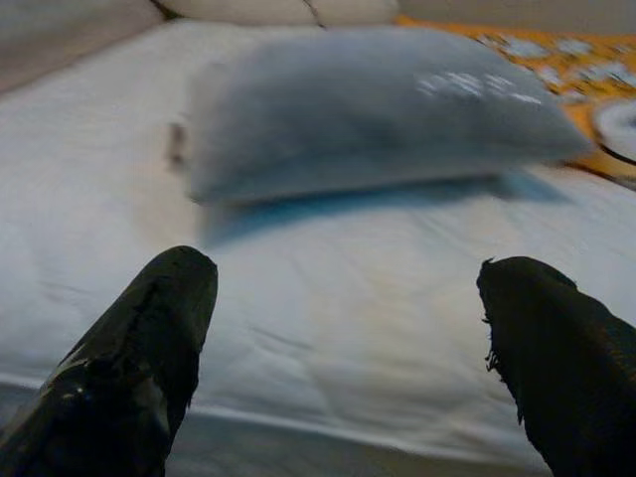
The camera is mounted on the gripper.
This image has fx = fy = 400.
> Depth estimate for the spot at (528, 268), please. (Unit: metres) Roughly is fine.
Roughly 0.09 m.
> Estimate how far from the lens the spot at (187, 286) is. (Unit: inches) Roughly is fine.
Roughly 3 in.
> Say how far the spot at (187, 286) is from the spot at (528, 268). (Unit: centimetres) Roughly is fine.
Roughly 7 cm.
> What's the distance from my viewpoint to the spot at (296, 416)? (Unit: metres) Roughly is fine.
Roughly 0.31 m.
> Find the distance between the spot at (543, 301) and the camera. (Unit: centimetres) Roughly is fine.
Roughly 8 cm.
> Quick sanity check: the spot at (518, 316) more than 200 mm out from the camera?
No.
